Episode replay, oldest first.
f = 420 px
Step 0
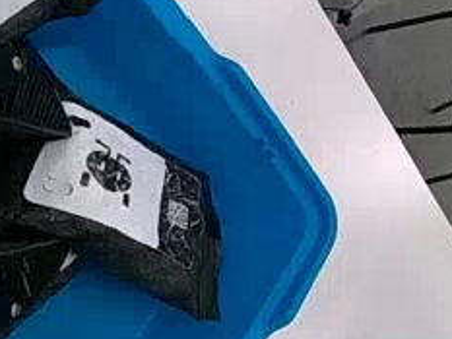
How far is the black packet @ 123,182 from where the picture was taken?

The distance from the camera to the black packet @ 123,182 is 7.9 inches.

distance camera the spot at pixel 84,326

From where the picture was taken, the spot at pixel 84,326 is about 8.9 inches away.

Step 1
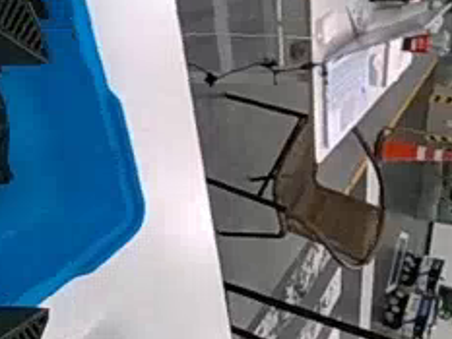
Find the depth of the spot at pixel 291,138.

The z-distance from the camera to the spot at pixel 291,138 is 66.7 inches.

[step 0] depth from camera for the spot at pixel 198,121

The camera sees the spot at pixel 198,121 at a depth of 9.4 inches.

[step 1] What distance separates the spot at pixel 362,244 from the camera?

In camera coordinates, the spot at pixel 362,244 has a depth of 72.5 inches.

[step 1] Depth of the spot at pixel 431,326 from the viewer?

The estimated depth of the spot at pixel 431,326 from the camera is 289.9 inches.

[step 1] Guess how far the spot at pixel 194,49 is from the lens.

From where the picture was taken, the spot at pixel 194,49 is about 69.1 inches away.

